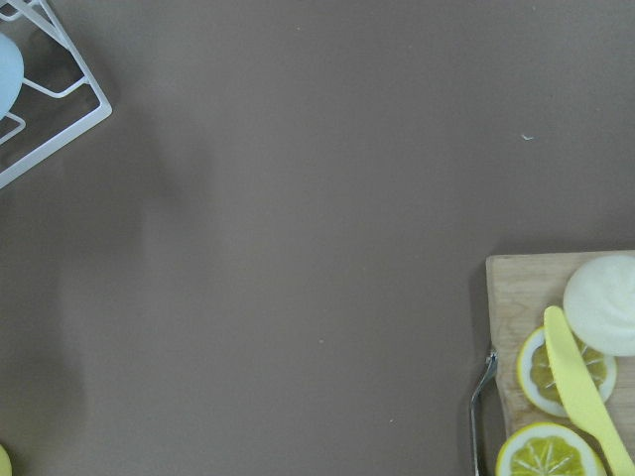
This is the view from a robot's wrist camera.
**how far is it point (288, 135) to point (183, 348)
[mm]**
Approx. 169 millimetres

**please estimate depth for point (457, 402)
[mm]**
Approx. 307 millimetres

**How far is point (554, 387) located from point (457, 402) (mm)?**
Approx. 60 millimetres

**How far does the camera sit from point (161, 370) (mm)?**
Approx. 326 millimetres

